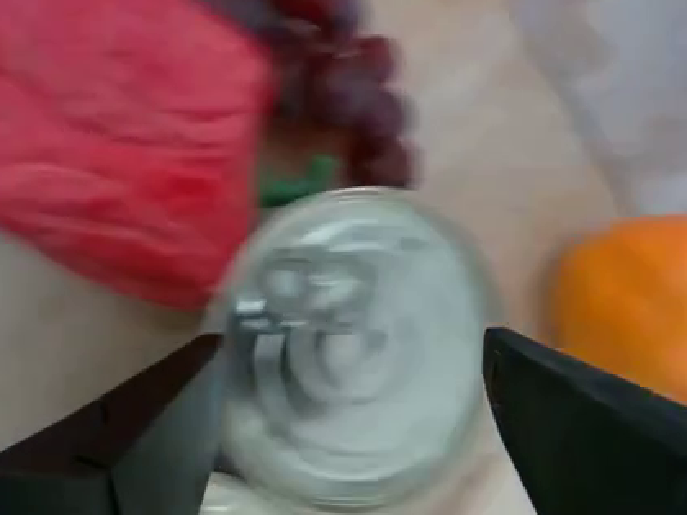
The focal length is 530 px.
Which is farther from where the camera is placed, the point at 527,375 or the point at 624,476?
the point at 527,375

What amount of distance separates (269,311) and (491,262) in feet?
0.387

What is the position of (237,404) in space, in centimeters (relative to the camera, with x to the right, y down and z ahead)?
(-2.6, 3.7, 13.0)

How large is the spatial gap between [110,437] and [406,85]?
0.178 m

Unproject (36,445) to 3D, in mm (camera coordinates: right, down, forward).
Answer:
(-36, 22, 60)

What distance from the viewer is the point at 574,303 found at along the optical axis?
201 mm

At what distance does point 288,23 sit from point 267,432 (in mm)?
111

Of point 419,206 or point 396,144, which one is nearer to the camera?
point 419,206

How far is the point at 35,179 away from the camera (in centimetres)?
10.0

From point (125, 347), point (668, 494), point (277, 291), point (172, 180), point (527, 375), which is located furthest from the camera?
point (125, 347)

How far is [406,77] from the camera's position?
0.681ft

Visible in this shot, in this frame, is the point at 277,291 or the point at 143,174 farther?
the point at 277,291

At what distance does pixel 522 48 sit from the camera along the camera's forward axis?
0.235m

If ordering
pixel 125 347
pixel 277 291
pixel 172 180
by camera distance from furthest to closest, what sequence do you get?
pixel 125 347 → pixel 277 291 → pixel 172 180

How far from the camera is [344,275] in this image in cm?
14.3

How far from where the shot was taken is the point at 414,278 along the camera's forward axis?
0.152 metres

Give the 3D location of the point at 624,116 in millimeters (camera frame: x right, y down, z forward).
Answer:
(133, -67, 261)

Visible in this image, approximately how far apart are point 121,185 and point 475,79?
164 millimetres

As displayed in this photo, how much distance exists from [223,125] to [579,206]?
7.28 inches

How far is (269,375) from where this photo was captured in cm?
13.3

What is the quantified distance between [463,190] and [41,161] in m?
0.159

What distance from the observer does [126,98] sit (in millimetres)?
106

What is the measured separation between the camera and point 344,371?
14.1 centimetres
